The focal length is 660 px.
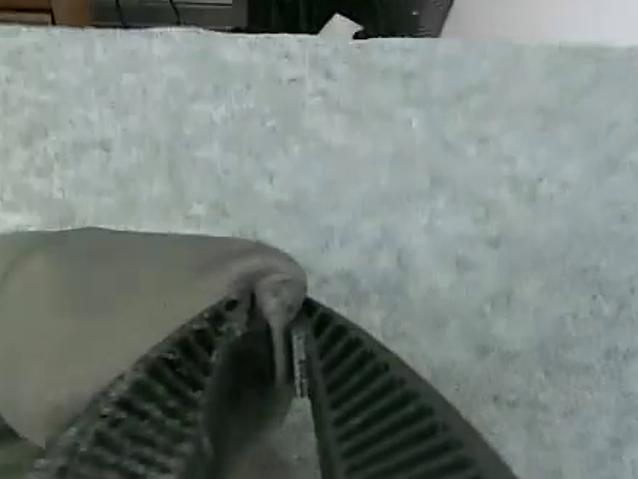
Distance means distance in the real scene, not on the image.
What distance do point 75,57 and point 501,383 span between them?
0.228 metres

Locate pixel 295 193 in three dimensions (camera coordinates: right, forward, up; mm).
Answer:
(-10, 274, 19)

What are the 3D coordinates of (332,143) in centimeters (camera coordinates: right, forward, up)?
(0.6, 29.2, 4.2)

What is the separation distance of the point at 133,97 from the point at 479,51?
0.174 m

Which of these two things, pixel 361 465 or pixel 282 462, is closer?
pixel 361 465

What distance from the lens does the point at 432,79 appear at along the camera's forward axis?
0.324m

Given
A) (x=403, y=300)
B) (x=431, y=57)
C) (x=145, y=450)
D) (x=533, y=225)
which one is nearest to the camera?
(x=145, y=450)

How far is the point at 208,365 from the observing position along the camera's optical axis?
0.113m

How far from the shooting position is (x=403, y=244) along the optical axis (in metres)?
0.269

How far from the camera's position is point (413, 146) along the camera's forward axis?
0.299m

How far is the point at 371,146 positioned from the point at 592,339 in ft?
0.391

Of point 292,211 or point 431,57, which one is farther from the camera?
point 431,57

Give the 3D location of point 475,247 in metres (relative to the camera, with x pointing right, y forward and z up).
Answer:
(0.064, 0.274, -0.003)

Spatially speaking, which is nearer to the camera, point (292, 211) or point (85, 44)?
point (292, 211)

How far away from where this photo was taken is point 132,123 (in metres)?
0.280

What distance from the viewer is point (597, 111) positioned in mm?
330

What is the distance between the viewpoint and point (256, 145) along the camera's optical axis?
284mm

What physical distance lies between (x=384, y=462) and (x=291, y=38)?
0.875ft

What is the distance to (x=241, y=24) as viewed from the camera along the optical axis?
1.408 meters

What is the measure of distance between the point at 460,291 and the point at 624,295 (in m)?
0.068

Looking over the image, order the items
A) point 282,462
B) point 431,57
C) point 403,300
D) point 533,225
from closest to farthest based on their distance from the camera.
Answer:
1. point 282,462
2. point 403,300
3. point 533,225
4. point 431,57

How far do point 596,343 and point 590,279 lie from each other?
2.9cm

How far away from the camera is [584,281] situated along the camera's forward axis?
10.75 inches
